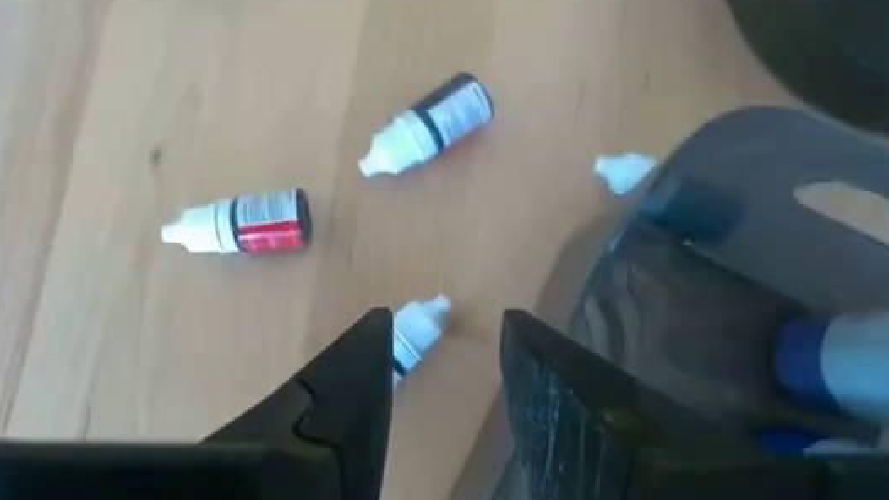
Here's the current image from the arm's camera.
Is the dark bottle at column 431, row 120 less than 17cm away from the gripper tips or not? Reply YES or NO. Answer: YES
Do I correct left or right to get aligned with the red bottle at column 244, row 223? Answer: left
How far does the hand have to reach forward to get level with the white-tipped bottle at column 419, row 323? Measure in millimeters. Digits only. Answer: 59
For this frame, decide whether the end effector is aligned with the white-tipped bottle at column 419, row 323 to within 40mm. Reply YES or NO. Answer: YES
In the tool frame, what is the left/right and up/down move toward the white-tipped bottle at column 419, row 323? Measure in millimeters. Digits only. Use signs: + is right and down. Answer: [-3, 27]
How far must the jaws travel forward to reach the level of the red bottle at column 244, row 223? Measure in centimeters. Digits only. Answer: 7.1
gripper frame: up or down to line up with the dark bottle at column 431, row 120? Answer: up
